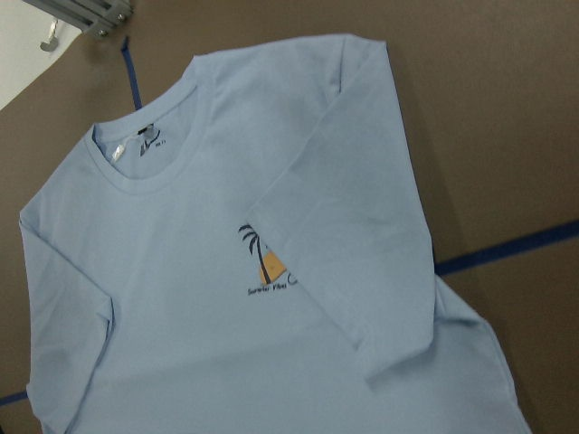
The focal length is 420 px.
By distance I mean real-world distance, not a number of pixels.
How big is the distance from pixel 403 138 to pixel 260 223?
14.1 centimetres

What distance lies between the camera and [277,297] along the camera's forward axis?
35.8cm

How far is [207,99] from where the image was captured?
16.30 inches

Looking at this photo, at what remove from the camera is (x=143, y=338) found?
16.90 inches

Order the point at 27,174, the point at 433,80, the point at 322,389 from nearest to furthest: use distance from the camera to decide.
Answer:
the point at 433,80
the point at 322,389
the point at 27,174

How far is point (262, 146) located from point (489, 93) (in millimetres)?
187

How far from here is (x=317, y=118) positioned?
35.3cm

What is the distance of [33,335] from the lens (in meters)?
0.52

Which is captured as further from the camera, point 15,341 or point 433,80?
point 15,341

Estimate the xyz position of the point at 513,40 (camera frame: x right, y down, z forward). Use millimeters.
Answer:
(153, -120, 286)

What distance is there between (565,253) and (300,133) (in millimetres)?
213

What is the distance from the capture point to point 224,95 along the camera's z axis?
0.40 m

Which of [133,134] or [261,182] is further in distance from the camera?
[133,134]

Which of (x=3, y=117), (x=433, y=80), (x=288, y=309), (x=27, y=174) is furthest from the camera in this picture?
(x=3, y=117)

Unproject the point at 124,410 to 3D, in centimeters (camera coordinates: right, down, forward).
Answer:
(-17.3, 20.3, 43.4)

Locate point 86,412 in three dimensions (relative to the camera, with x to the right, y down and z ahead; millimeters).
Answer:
(-227, 219, 463)

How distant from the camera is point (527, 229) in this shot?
0.27 m

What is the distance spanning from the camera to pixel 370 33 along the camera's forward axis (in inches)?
13.29

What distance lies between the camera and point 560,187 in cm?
26.5

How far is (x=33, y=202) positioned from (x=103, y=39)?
23.1 centimetres

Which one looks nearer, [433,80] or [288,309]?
[433,80]

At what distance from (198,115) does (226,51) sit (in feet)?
0.22

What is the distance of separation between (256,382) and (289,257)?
113mm
